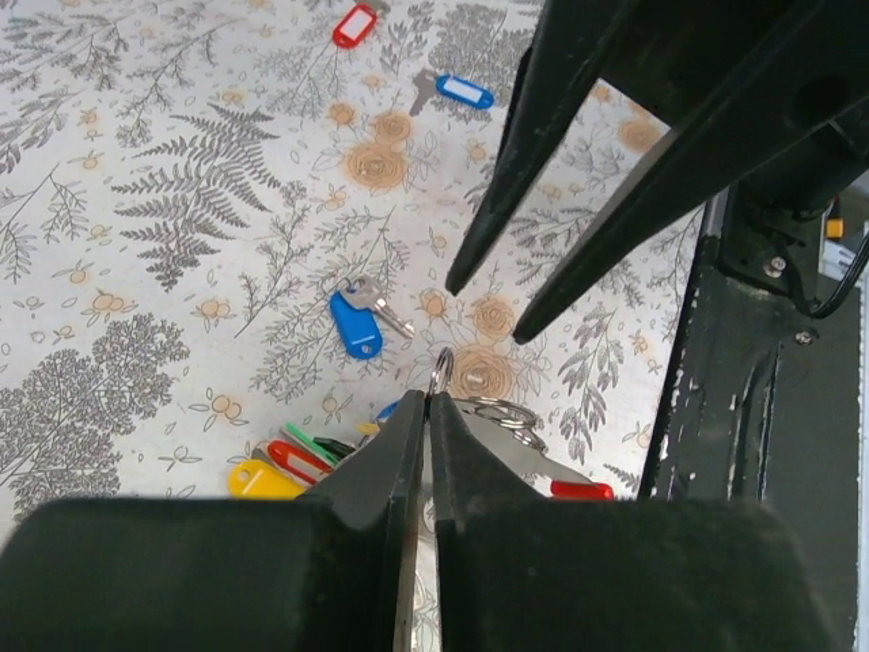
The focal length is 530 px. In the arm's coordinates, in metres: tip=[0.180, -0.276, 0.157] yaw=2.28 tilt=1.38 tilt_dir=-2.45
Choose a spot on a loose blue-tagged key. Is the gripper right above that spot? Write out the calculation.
Loose blue-tagged key: pixel (357, 323)
Where the gripper would land: (391, 501)
Error right in the picture ≈ -0.025 m
Error up in the picture ≈ 0.100 m
Picture right, in the arm's axes = (cos(yaw), sin(yaw)) = (cos(2.28), sin(2.28)) = (-0.651, 0.759)
Picture up, in the arm's axes = (-sin(yaw), cos(yaw)) = (-0.759, -0.651)
Move = error right × picture right + error up × picture up = -0.025 × (-0.651, 0.759) + 0.100 × (-0.759, -0.651) = (-0.060, -0.084) m
New position = tip + move = (0.180, -0.276) + (-0.060, -0.084) = (0.120, -0.360) m
Distance to move = √((-0.060)² + (-0.084)²) = 0.103 m
Lined up (within 0.02 m)? 0.103 ≥ 0.02, so no
